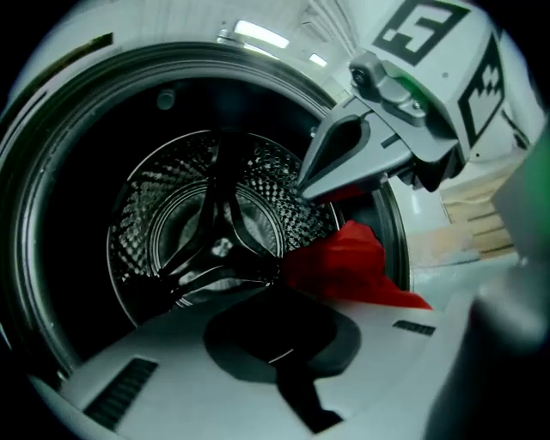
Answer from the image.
* **foreground pick, the spot at pixel (314, 164) vs the spot at pixel (219, 248):** the spot at pixel (314, 164)
* **the spot at pixel (274, 255) behind the spot at pixel (216, 273) (depth):** 9.4cm
* **direct distance the spot at pixel (226, 275)–the spot at pixel (219, 248):** 10.1cm
